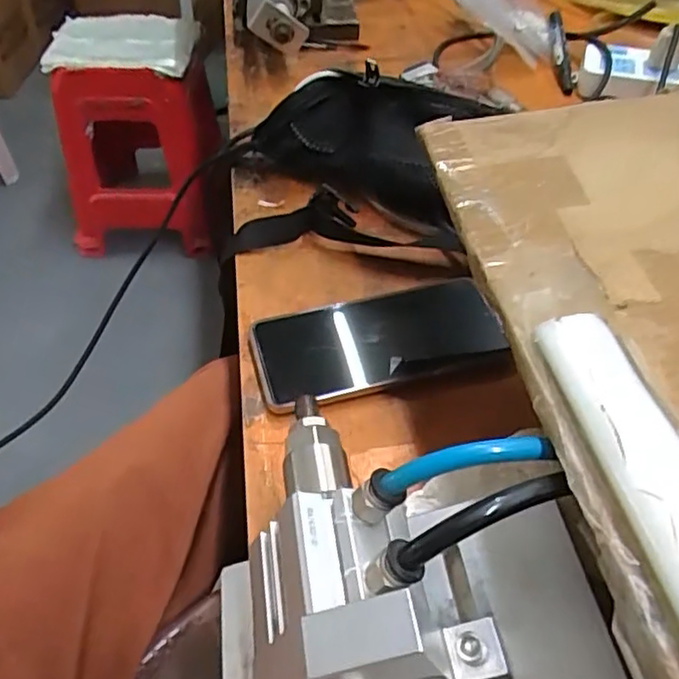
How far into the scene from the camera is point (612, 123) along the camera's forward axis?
0.345m

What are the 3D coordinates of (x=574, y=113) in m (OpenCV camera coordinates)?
(0.133, -0.128, 0.357)

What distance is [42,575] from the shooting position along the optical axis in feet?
1.317

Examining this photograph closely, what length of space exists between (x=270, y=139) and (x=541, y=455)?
422 mm

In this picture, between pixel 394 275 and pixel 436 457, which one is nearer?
pixel 436 457

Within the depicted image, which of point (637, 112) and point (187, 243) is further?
point (187, 243)

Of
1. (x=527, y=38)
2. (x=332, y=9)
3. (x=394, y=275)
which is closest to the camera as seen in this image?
(x=394, y=275)

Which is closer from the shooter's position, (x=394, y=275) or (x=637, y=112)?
(x=637, y=112)

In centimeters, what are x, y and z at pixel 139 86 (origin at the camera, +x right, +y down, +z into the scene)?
(-43.0, -54.3, 133.1)

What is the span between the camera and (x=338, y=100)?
1.664 ft

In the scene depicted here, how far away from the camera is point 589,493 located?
0.193 m

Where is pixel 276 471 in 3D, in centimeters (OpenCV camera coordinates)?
(-3.6, 7.5, 35.6)

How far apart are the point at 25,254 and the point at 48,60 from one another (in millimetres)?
870

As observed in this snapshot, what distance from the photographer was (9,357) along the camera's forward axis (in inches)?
82.80

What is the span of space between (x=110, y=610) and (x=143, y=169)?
1.789m

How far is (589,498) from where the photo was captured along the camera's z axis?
19.2cm

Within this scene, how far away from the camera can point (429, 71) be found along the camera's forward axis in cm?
61.8

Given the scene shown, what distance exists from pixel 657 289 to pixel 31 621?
0.400 metres

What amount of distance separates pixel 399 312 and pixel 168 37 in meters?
1.289

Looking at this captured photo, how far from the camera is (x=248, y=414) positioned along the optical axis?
1.261 feet

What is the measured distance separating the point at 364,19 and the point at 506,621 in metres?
0.810

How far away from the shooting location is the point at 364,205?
52.4 centimetres

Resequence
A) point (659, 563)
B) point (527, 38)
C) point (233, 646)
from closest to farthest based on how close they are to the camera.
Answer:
1. point (659, 563)
2. point (233, 646)
3. point (527, 38)
